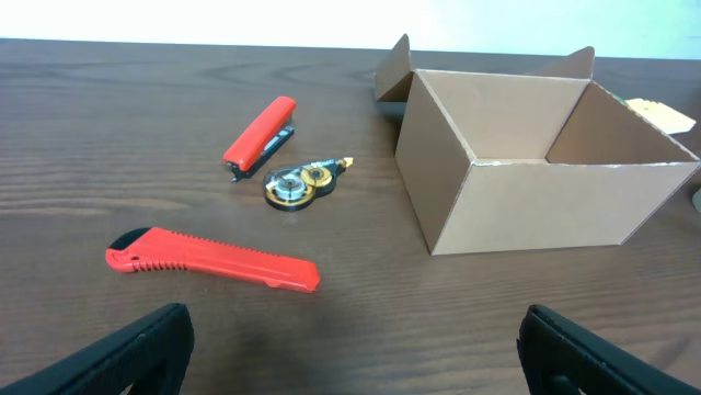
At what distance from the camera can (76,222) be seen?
276 mm

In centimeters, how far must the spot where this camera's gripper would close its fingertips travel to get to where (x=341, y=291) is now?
16.8

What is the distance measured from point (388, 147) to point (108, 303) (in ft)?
0.947

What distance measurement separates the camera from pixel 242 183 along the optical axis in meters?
0.329

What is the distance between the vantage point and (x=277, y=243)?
0.933 feet

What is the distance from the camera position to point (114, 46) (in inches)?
19.60

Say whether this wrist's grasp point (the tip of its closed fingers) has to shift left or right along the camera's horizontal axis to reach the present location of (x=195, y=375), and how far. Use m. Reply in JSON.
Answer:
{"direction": "left", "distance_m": 0.092}

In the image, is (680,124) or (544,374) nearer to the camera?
(544,374)

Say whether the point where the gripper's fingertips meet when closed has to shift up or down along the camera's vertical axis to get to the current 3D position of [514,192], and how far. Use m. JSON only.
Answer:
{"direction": "up", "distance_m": 0.038}

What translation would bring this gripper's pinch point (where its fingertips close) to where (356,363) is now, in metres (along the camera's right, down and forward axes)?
(0.003, 0.071, 0.129)

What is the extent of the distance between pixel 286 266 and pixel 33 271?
172 millimetres

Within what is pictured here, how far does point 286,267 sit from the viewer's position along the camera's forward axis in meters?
0.257

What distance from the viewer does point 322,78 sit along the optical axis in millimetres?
502

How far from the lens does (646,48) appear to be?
2.395ft

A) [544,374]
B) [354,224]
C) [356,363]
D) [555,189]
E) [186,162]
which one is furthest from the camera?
[186,162]

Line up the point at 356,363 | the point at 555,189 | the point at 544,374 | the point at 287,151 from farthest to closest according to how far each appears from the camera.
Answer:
the point at 287,151 > the point at 555,189 > the point at 356,363 > the point at 544,374

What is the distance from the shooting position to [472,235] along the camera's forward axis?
0.927ft

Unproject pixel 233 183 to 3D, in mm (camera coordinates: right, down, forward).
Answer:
(-110, -13, 327)

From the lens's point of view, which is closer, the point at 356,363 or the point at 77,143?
the point at 356,363

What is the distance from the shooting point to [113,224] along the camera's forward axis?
0.913 feet

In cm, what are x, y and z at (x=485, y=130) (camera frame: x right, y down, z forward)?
(14.1, -7.3, 37.8)

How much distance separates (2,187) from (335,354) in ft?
1.005

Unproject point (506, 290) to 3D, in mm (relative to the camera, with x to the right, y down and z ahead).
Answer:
(120, 72, 278)

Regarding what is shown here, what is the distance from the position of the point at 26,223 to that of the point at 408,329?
297 mm

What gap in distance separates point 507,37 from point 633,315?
0.538 metres

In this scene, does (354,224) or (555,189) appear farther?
(354,224)

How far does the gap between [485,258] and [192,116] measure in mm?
339
